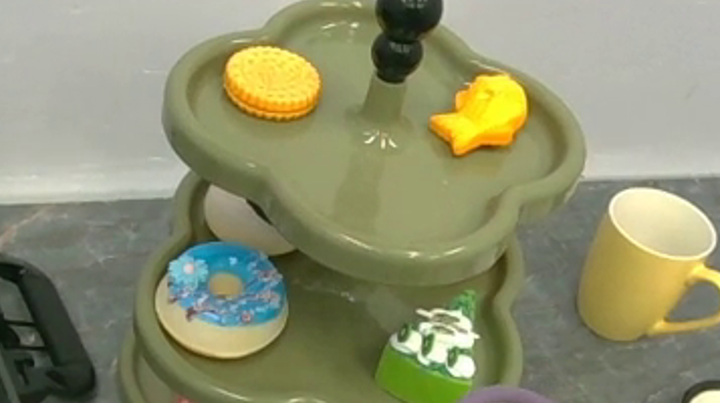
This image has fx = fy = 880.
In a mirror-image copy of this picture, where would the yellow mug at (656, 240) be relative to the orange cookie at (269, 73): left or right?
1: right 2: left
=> 2
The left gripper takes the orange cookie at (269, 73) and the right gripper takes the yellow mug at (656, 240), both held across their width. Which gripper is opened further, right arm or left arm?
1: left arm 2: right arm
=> 2
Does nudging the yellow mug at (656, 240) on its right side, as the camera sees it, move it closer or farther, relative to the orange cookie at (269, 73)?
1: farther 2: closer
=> 2
